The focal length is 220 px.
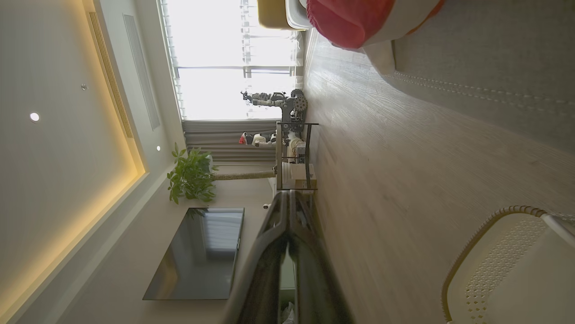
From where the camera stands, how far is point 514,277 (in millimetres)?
385

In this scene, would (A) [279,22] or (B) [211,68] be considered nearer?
(A) [279,22]

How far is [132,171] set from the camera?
3.587 metres

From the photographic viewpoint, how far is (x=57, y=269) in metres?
2.052

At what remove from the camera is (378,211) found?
43.36 inches

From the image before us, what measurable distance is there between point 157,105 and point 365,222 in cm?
426.0

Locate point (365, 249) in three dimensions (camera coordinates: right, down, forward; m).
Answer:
(0.446, 0.496, 1.266)

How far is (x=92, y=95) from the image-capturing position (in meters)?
2.850

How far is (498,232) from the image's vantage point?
34.9cm

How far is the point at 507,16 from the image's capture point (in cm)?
12.5

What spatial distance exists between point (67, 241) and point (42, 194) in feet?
2.009

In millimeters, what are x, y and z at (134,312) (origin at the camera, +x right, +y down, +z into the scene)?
(-1556, 1535, 2245)

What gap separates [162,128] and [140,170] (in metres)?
1.019

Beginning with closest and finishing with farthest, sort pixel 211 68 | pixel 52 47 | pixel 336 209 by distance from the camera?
pixel 336 209 < pixel 52 47 < pixel 211 68

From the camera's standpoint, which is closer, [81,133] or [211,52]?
[81,133]

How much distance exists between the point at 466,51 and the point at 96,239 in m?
3.650

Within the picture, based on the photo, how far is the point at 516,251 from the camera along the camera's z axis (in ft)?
1.186
